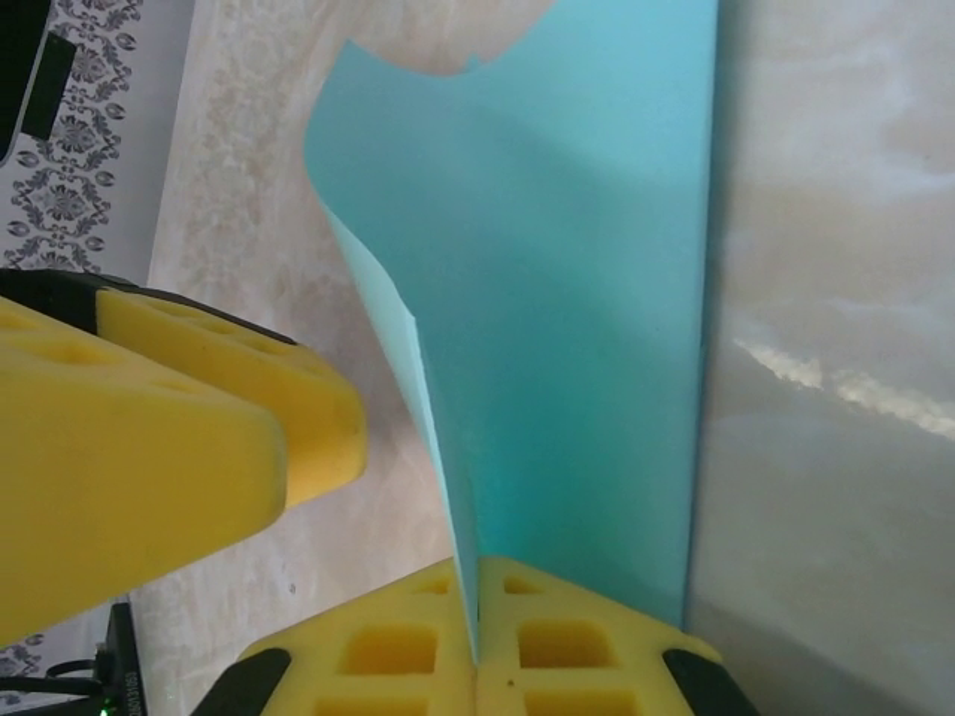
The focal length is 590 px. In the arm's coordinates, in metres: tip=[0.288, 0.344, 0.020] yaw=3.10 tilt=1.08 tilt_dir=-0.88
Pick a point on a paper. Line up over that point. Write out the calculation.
Paper: pixel (525, 190)
Going straight down, the gripper lands at: (482, 586)
Gap right in the image ≈ 0.009 m
Gap up in the image ≈ 0.067 m
Image right, in the arm's axes = (cos(yaw), sin(yaw)) = (cos(3.10), sin(3.10)) = (-0.999, 0.042)
Image up, in the arm's axes = (-sin(yaw), cos(yaw)) = (-0.042, -0.999)
Move = gap right × image right + gap up × image up = 0.009 × (-0.999, 0.042) + 0.067 × (-0.042, -0.999) = (-0.012, -0.067) m
Target = tip + move = (0.288, 0.344) + (-0.012, -0.067) = (0.276, 0.277) m
Distance to move = √((-0.012)² + (-0.067)²) = 0.068 m
Lined up before moving (within 0.02 m)? 0.068 ≥ 0.02, so no
